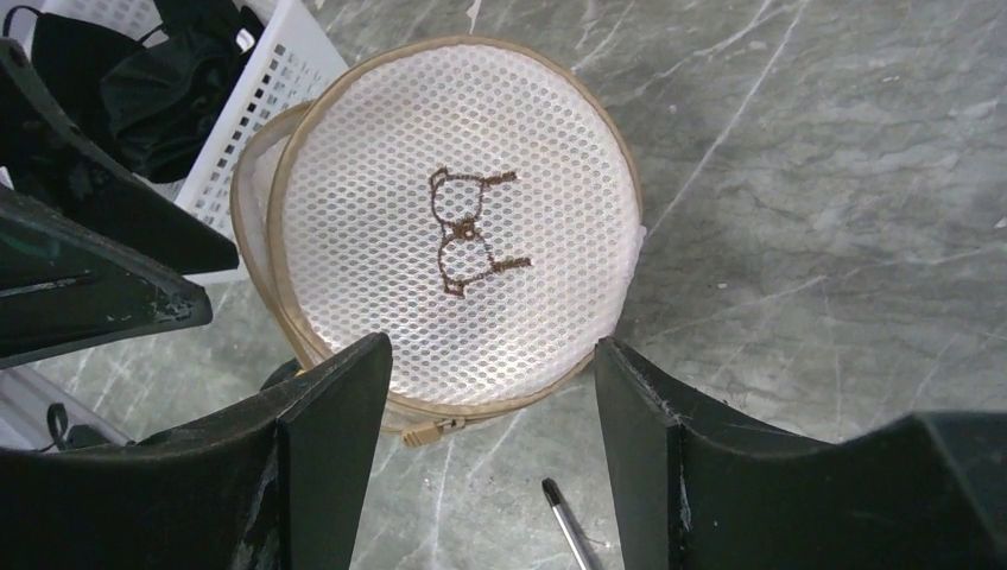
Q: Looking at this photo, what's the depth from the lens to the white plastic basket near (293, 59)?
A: ~13.2 in.
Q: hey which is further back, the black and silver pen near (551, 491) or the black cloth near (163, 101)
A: The black cloth.
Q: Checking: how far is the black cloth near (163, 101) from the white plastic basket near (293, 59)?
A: ~8.3 in.
